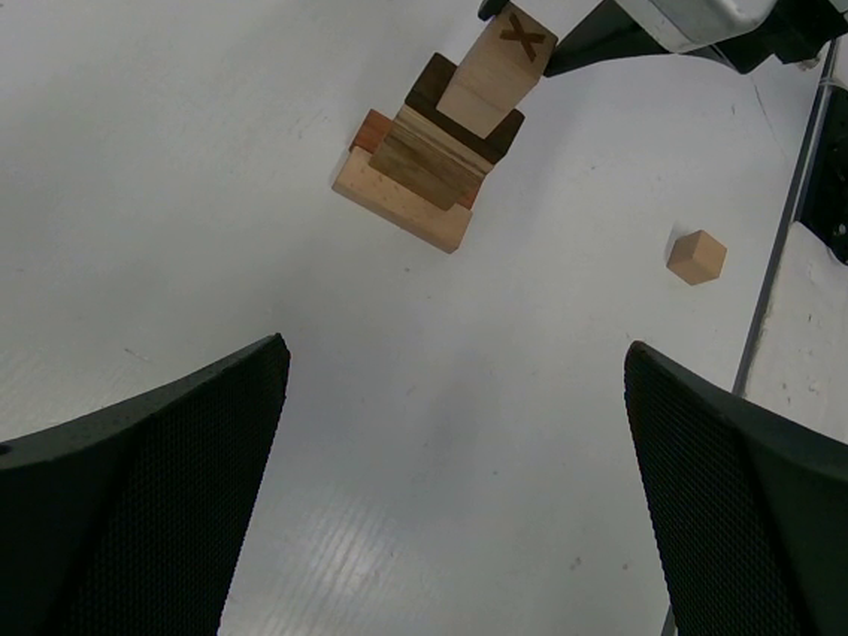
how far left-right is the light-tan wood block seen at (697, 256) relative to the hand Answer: Estimate: 0.177m to the right.
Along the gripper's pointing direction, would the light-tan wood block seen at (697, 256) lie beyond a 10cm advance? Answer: yes
